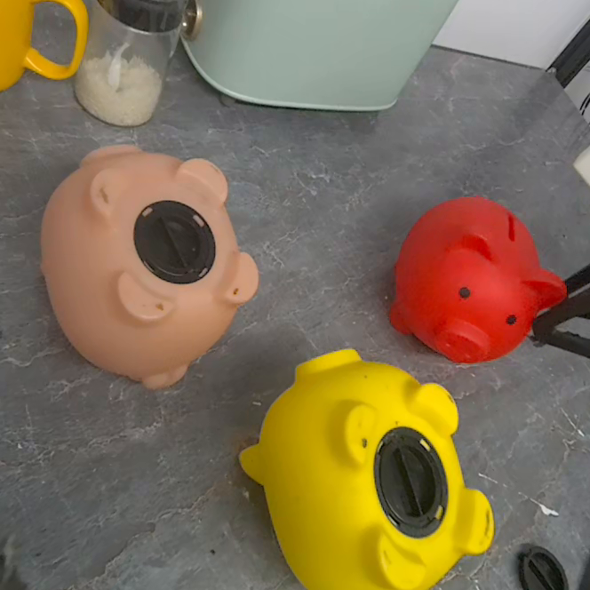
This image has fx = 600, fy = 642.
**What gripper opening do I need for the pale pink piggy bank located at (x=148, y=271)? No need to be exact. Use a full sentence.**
To fit around the pale pink piggy bank located at (x=148, y=271), the fingers should spread 11 centimeters.

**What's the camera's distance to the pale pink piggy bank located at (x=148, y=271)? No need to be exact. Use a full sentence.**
The depth of the pale pink piggy bank located at (x=148, y=271) is 29 centimeters.

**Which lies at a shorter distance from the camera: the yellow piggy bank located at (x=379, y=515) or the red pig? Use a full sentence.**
Looking at the yellow piggy bank located at (x=379, y=515) and the red pig, the camera sits closer to the yellow piggy bank.

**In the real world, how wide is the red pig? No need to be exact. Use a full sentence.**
The width across the red pig works out to 11 centimeters.

